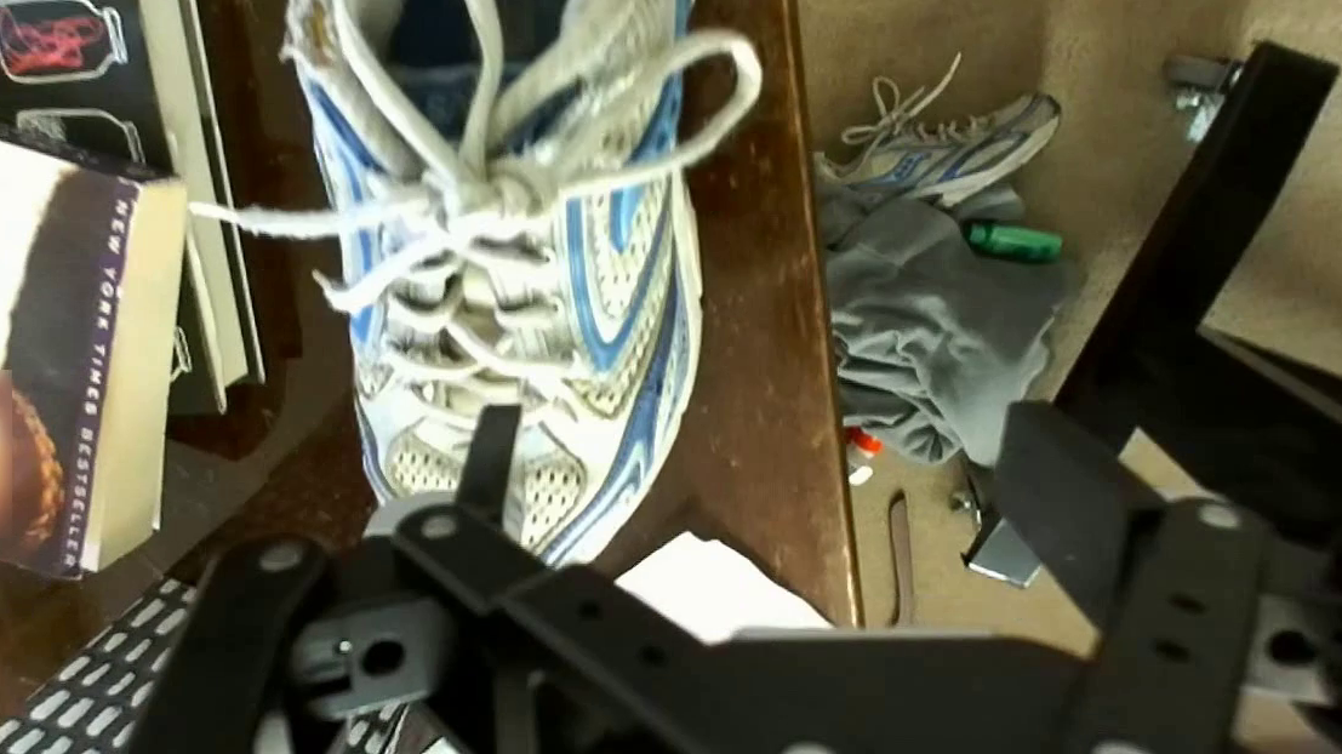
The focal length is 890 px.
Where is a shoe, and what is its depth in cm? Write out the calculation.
Position in the image: (925, 164)
Endpoints: (872, 86), (994, 181)
Apparent span = sqrt((994 - 872)**2 + (181 - 86)**2) = 155 px
Physical span ~ 16.6 cm
Distance from the camera = focal length * physical span / apparent span = 890 * 16.6 / 155 = 95.3 cm
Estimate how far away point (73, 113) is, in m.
0.275
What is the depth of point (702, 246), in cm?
28.1
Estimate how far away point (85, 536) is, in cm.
27.3
